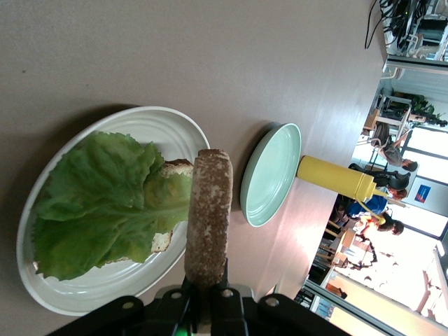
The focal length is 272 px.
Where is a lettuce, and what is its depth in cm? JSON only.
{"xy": [105, 203], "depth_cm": 20.2}
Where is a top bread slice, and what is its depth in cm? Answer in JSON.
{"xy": [208, 213], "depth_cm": 12.4}
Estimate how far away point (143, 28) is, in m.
0.22
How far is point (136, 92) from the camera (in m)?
0.23
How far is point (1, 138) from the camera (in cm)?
16.7
